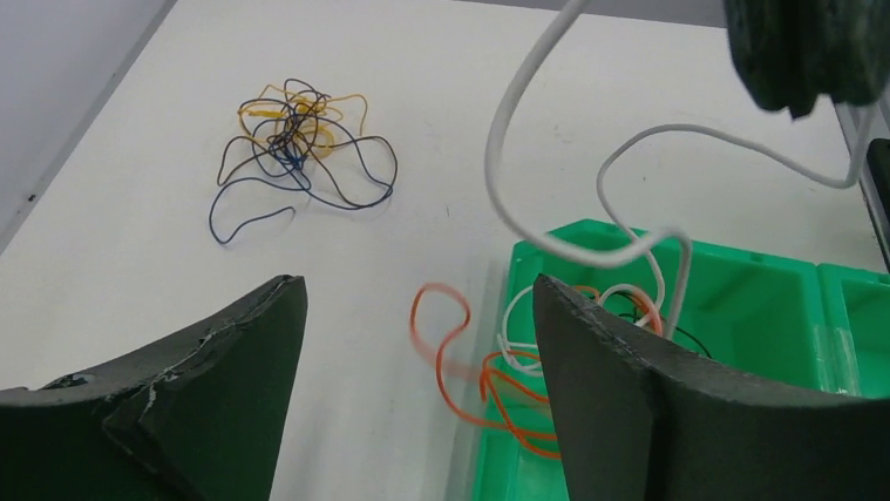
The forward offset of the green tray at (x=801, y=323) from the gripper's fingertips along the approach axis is 63 millimeters.
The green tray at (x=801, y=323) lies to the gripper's right.
